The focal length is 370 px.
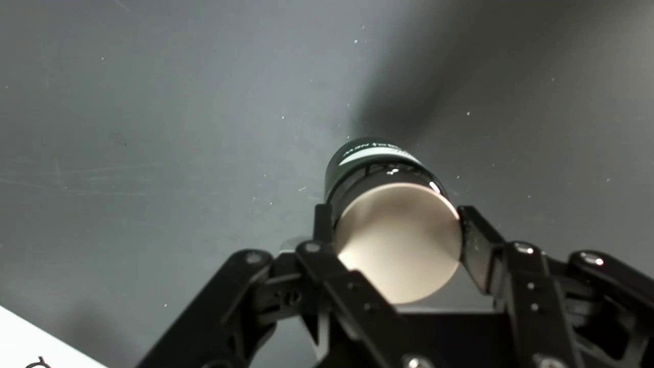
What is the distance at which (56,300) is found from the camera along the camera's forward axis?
460 millimetres

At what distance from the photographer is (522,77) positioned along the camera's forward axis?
0.330m

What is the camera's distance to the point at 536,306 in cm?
8.8

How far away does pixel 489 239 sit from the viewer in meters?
0.133

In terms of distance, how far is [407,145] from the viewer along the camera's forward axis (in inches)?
14.06

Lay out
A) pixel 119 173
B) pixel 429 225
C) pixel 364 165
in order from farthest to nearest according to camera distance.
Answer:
pixel 119 173
pixel 364 165
pixel 429 225

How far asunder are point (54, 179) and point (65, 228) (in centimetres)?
5.8

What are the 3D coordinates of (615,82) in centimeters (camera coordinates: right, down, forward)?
(24.8, -9.0, 32.5)

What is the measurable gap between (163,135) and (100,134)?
6.8 centimetres

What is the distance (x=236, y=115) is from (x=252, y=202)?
0.090 m

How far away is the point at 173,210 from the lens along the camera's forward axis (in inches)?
15.85

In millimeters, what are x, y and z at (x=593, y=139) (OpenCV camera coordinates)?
(240, -42, 341)

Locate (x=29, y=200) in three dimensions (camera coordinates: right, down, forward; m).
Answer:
(-0.333, 0.017, 0.418)

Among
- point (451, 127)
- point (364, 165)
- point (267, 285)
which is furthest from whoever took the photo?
point (451, 127)

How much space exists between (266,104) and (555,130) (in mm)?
267

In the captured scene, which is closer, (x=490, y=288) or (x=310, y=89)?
(x=490, y=288)

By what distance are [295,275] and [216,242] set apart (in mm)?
315

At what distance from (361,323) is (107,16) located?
388 millimetres

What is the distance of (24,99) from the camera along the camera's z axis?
0.381 metres

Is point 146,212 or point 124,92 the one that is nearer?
point 124,92

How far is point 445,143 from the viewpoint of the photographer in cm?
35.3

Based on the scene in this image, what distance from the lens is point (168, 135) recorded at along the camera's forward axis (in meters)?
0.378

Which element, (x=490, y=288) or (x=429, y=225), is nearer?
(x=490, y=288)
